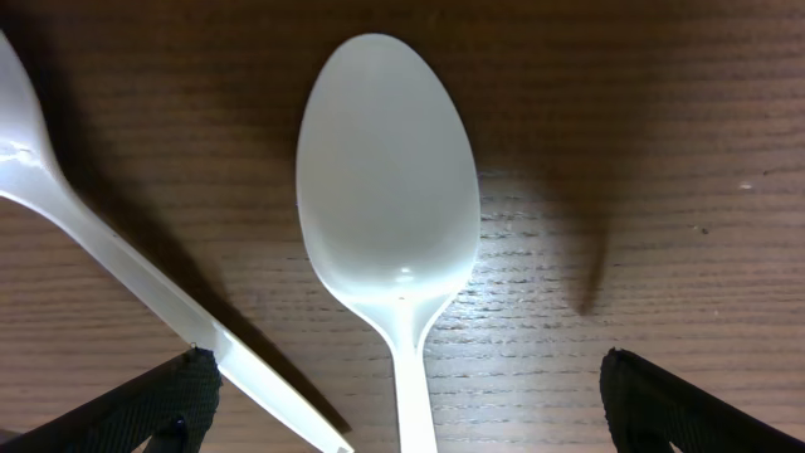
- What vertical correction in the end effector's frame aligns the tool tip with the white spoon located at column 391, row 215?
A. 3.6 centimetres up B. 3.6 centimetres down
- A. 3.6 centimetres up
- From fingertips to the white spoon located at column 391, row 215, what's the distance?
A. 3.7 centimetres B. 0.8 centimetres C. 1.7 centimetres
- A. 3.7 centimetres
